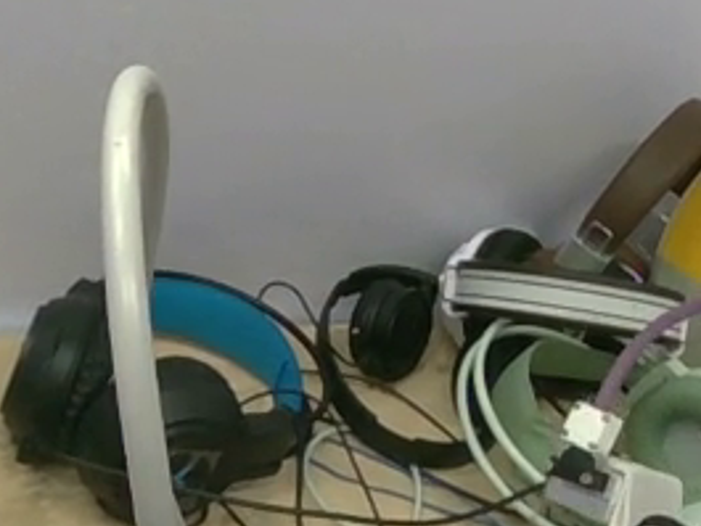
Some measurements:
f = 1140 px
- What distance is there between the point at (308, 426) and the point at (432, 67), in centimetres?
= 25.7
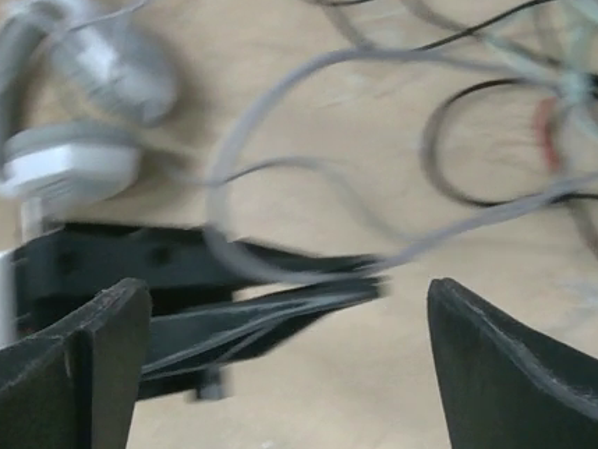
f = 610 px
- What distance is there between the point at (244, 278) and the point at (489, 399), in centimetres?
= 13.1
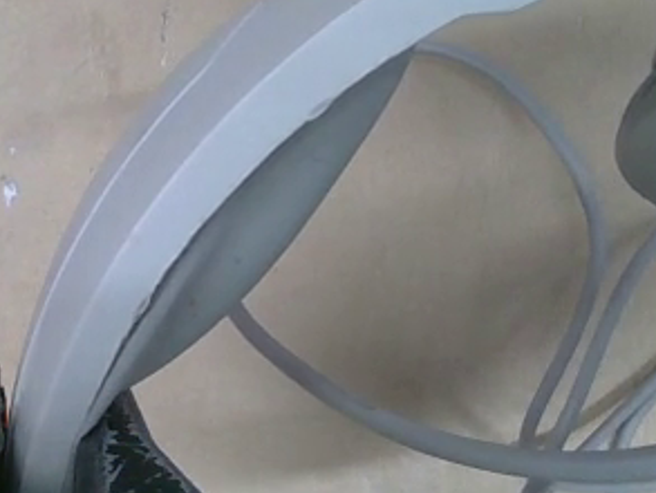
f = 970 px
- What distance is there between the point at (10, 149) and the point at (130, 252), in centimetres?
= 20.1
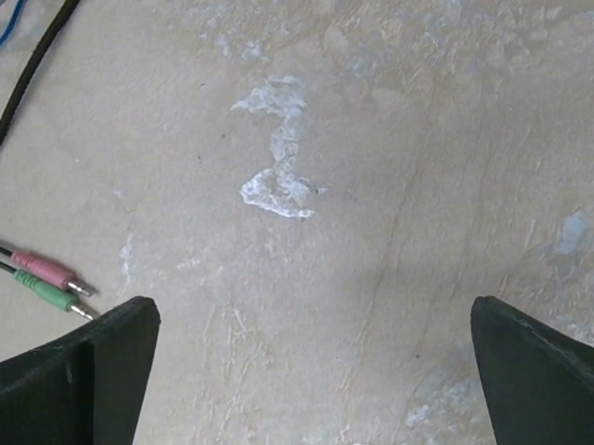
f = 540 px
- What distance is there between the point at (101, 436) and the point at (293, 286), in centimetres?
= 12.0
